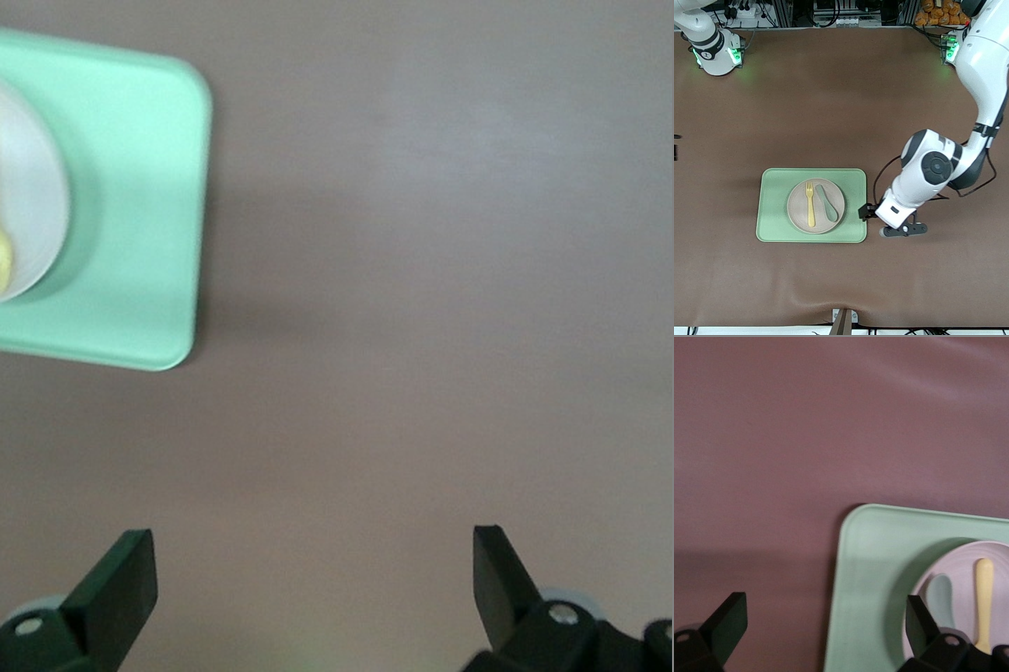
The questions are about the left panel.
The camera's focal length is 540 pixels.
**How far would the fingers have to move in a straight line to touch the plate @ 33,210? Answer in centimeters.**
43.8cm.

